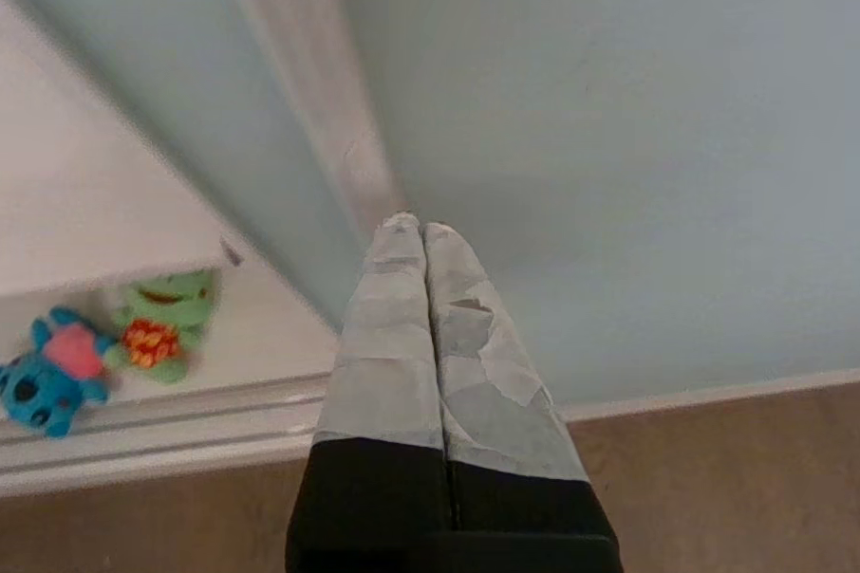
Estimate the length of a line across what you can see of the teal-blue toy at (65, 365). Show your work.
Real size ≈ 15.9 cm
Edge pixels: (17, 420), (96, 331)
Apparent size = √((96 − 17)² + (420 − 331)²) = 119 px
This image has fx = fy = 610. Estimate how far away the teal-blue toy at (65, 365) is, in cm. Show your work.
Depth = focal length × real size / apparent size = 610 × 15.9 / 119 = 81.5 cm
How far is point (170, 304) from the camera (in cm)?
86.4
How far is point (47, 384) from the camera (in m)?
0.843
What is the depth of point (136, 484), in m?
0.945
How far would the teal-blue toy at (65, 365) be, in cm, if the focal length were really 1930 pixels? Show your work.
Depth = focal length × real size / apparent size = 1930 × 15.9 / 119 = 257.9 cm
